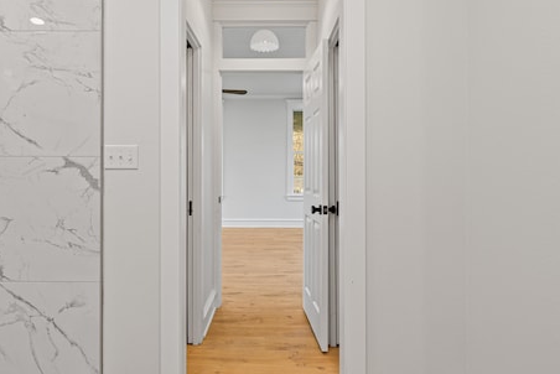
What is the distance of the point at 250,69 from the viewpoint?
12.3ft

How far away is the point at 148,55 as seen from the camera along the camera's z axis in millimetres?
2071

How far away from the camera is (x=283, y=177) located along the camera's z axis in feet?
29.2

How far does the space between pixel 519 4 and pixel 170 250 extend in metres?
1.62

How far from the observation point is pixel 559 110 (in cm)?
143

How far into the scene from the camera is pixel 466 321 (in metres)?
2.11

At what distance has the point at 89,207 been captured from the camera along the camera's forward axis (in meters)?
2.08

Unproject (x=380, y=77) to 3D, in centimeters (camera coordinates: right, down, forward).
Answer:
(43, -47, 207)

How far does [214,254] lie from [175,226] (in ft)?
5.56

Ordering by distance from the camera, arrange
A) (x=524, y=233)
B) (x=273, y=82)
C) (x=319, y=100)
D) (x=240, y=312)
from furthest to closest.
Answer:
(x=273, y=82) → (x=240, y=312) → (x=319, y=100) → (x=524, y=233)

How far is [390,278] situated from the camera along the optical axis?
210 cm

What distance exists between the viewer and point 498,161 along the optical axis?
5.94 ft

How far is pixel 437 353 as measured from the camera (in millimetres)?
2120

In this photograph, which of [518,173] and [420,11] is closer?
[518,173]

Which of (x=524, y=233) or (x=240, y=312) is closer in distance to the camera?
(x=524, y=233)

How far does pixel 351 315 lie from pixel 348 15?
1.27 metres

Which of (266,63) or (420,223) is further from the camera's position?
(266,63)

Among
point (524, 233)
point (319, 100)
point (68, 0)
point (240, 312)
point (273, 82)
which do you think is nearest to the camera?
point (524, 233)

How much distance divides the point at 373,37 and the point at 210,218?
78.6 inches

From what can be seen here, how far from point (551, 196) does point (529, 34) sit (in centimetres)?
53

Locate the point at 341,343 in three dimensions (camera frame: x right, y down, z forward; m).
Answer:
(0.27, 0.70, 2.21)

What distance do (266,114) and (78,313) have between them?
6985 mm

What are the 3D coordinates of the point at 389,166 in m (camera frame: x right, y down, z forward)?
(0.47, -0.09, 2.09)
